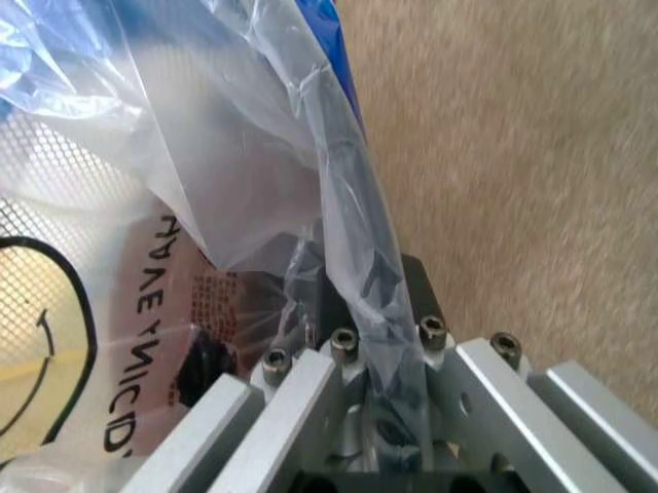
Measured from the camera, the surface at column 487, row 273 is 0.283 meters away.
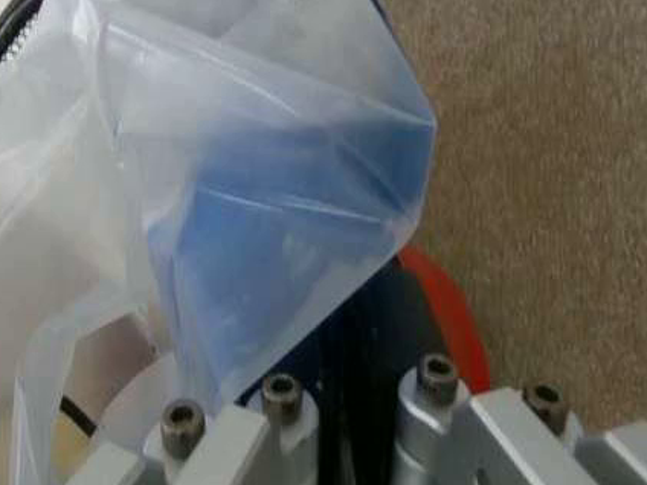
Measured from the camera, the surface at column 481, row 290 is 0.370 meters away.
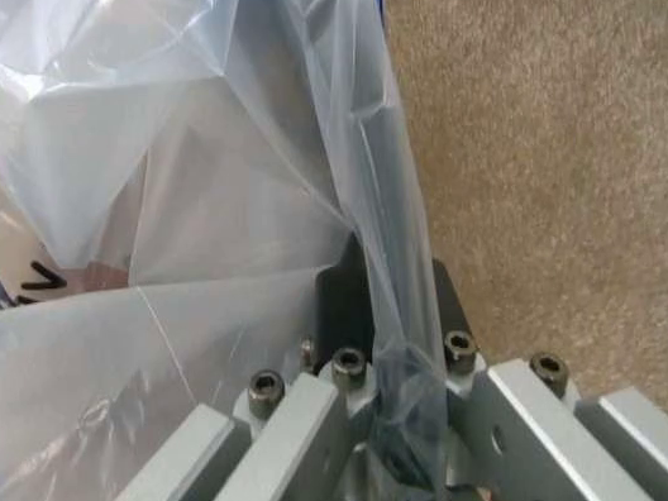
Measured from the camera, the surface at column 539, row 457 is 0.070 meters away.
